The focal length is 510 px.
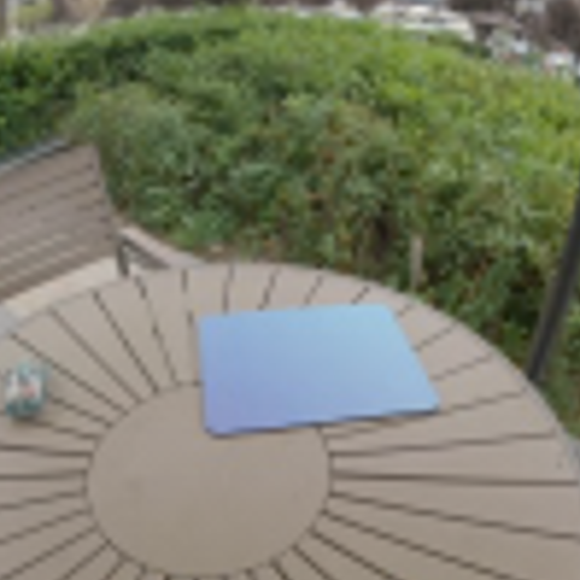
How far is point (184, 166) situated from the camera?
8.237ft

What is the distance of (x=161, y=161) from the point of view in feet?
8.33

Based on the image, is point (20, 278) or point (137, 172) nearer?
point (20, 278)

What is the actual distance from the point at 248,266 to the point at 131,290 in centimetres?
18.6

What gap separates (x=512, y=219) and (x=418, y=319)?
3.499 ft

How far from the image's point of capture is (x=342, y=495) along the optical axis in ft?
1.49

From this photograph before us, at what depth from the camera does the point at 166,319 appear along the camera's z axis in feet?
2.26

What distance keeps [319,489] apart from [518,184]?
1461mm

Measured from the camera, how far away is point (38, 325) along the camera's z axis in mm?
685

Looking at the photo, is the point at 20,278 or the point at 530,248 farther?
the point at 530,248

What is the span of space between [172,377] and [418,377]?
0.29 metres

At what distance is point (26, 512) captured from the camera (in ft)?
1.36

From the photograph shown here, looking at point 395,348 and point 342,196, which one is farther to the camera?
point 342,196

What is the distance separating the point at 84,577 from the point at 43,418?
0.22 metres

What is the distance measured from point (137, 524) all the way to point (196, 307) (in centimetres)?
35.0

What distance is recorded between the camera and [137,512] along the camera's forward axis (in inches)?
16.78

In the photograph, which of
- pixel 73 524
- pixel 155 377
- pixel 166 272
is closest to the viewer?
pixel 73 524

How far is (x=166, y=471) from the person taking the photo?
1.539 ft

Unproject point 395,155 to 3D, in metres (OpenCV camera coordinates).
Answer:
(0.409, -0.554, 1.973)

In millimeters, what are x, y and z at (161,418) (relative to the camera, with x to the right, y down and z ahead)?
(-140, 135, 531)

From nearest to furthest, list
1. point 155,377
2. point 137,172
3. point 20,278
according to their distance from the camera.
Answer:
point 155,377
point 20,278
point 137,172

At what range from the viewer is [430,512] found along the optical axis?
435mm

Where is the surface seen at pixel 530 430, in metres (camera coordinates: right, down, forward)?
(0.278, 0.148, 0.529)
